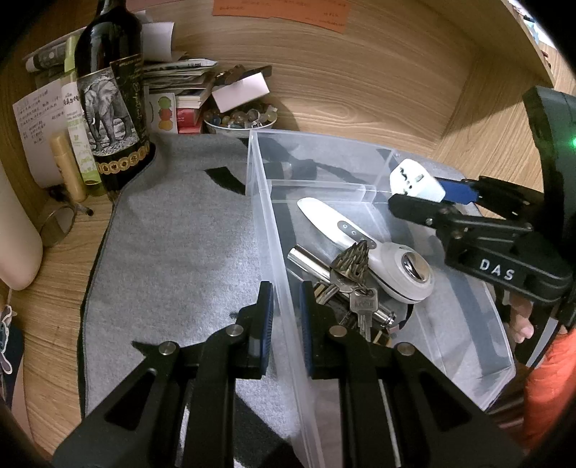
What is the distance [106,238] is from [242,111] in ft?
0.757

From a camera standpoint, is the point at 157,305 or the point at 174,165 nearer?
the point at 157,305

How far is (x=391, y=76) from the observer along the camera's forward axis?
11.89 inches

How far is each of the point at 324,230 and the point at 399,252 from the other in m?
0.069

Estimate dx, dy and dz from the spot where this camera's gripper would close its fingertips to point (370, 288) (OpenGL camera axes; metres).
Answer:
(0.065, -0.009, -0.029)

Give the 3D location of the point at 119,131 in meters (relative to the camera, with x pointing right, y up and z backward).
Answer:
(-0.153, 0.092, -0.142)

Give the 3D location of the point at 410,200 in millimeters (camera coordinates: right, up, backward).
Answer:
(86, 22, -136)

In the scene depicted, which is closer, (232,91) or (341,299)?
(341,299)

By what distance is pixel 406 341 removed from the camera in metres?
0.155

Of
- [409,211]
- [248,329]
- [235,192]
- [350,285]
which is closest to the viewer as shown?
[248,329]

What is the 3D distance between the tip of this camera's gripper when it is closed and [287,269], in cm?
5.3

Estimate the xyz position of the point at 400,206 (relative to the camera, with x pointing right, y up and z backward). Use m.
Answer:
(0.082, 0.019, -0.145)

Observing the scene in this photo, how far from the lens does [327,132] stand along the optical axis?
388 mm

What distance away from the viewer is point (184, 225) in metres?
0.192

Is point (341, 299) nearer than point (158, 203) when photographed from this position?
Yes

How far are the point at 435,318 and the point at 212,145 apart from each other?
1.040 ft

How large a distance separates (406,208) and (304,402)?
0.135 metres

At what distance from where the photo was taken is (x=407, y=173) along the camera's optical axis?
159 mm

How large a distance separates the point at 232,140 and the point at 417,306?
11.11 inches

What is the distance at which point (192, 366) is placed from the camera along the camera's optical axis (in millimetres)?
61

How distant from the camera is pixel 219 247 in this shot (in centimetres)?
18.5

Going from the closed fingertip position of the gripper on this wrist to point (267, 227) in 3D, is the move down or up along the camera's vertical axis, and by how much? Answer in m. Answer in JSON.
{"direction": "up", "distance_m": 0.038}

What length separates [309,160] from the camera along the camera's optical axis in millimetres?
211

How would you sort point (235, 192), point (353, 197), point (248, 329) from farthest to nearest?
point (353, 197), point (235, 192), point (248, 329)

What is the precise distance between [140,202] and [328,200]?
0.208 meters

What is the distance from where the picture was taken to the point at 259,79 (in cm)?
23.7

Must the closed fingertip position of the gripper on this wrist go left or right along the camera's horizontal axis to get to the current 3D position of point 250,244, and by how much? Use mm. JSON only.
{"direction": "left", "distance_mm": 32}
